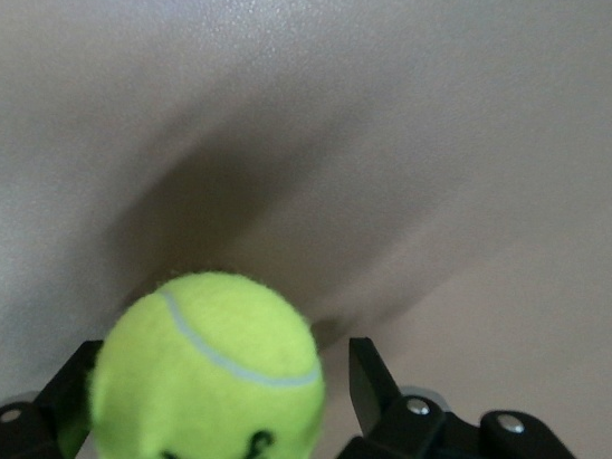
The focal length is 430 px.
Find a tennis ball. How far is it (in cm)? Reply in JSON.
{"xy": [208, 369], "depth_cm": 10.9}
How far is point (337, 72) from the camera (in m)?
0.143
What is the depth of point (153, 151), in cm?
14.5
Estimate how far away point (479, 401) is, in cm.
18.5
